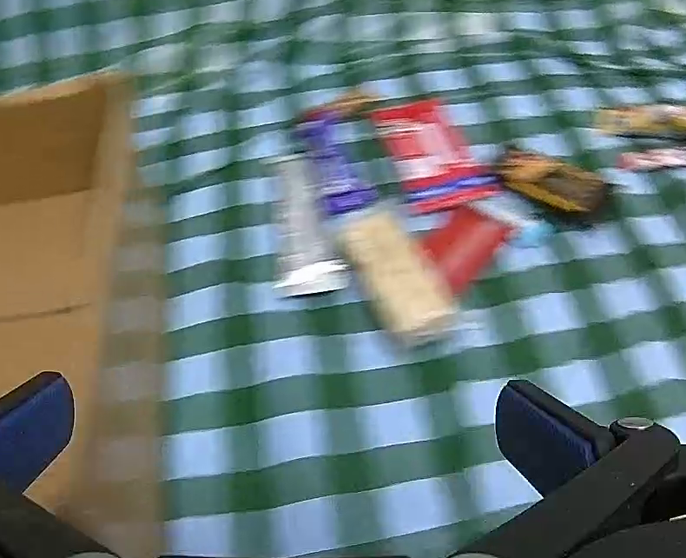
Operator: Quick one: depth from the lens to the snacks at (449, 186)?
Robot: 50.2 cm.
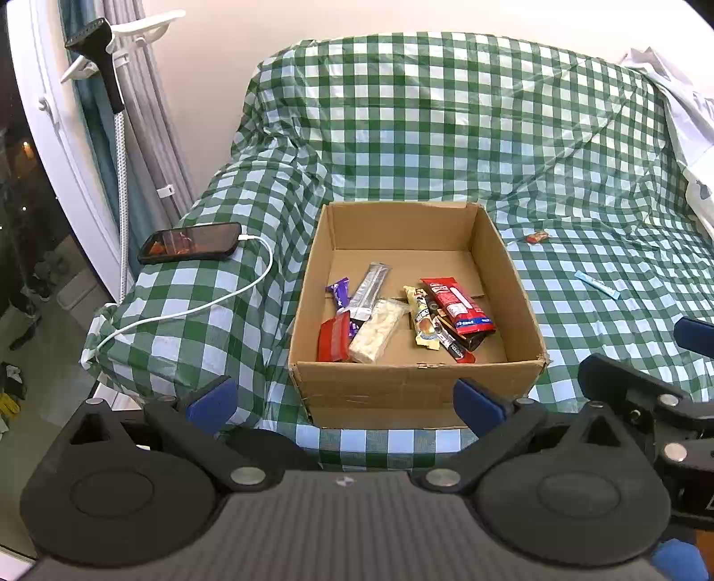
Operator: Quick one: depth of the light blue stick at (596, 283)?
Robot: 52.9 cm.
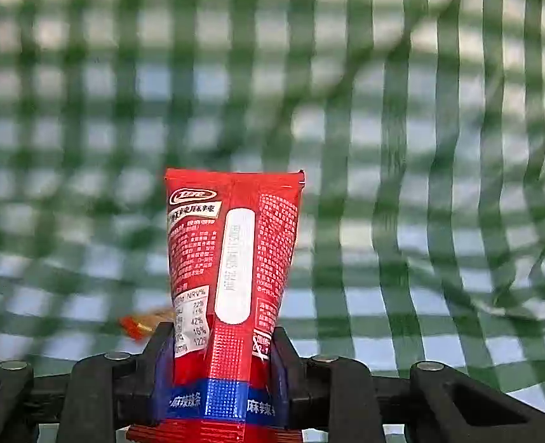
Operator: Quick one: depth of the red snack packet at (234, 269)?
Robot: 14.2 cm.
